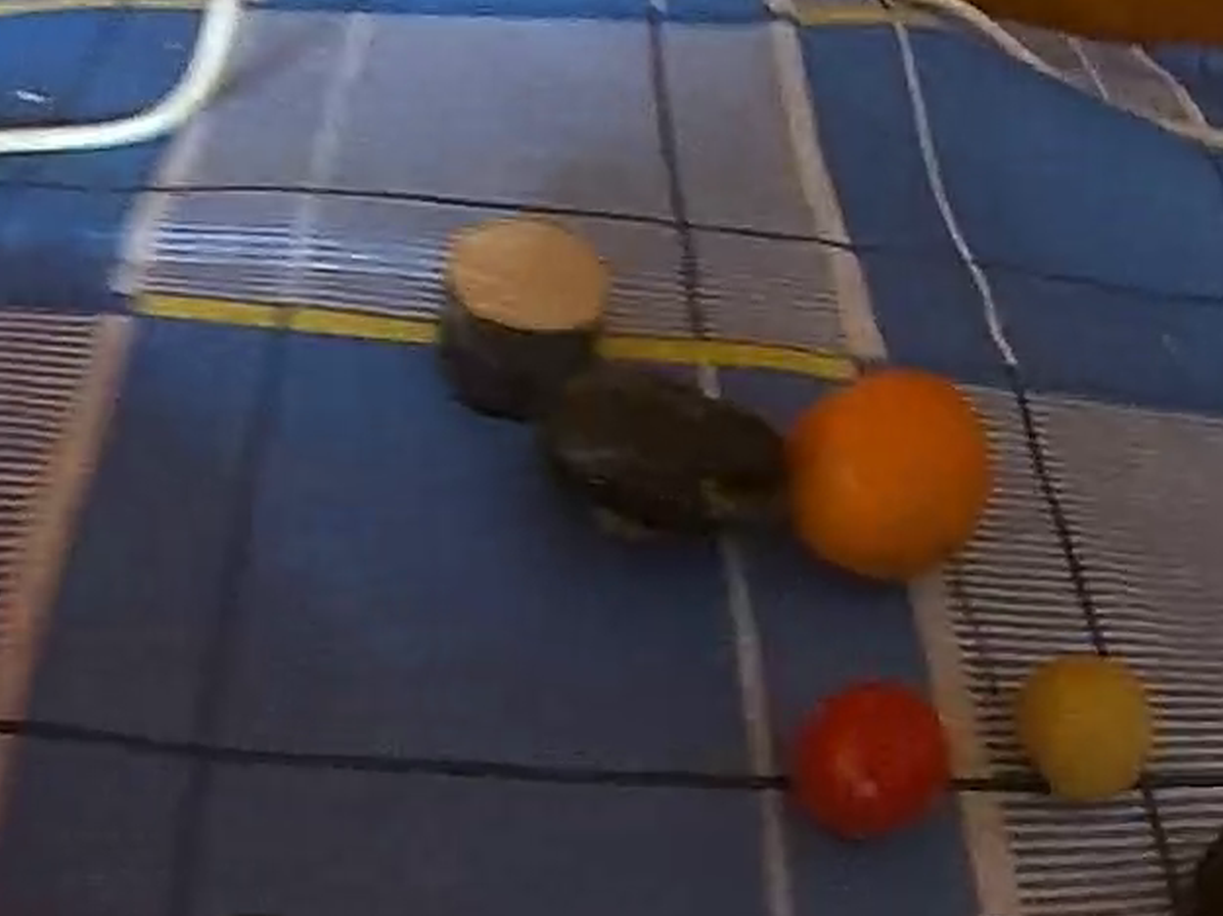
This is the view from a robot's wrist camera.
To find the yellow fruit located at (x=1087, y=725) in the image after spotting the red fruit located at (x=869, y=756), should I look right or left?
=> right
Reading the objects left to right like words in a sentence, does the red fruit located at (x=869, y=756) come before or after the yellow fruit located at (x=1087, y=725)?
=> before
